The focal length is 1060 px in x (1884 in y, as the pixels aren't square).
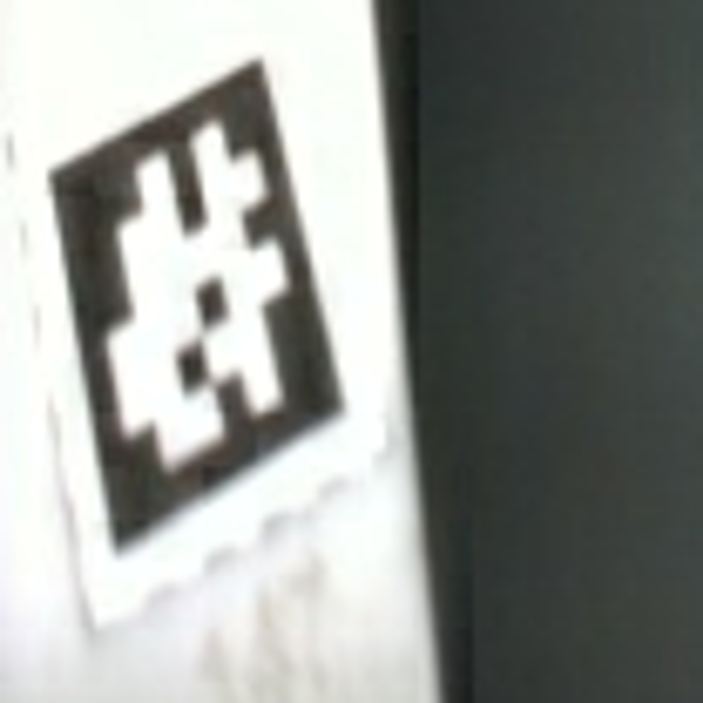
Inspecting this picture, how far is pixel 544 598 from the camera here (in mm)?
123

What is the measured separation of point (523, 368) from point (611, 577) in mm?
16

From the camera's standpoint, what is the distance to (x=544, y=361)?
129 millimetres

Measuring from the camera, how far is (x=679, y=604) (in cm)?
12.5

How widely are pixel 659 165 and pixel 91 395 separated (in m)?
0.081

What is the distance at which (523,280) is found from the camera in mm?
132

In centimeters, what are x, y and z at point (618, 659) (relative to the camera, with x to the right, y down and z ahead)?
(2.9, 1.9, 12.3)

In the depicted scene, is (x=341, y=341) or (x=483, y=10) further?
(x=483, y=10)

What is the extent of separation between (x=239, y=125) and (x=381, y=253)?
14 mm

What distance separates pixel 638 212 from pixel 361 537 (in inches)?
2.49

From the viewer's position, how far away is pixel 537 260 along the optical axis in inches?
5.21

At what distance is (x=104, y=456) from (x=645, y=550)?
68 millimetres

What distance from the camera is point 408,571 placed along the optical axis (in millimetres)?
85

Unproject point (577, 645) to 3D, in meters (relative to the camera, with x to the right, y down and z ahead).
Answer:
(0.025, 0.018, 0.122)

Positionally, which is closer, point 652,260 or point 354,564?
point 354,564

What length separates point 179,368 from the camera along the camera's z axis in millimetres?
86

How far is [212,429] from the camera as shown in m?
0.085

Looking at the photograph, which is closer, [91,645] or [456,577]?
[91,645]

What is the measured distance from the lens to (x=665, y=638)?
0.406 feet

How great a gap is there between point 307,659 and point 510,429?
5.0 centimetres

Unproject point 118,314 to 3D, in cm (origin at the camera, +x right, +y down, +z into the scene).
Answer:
(-1.9, -0.2, 8.6)
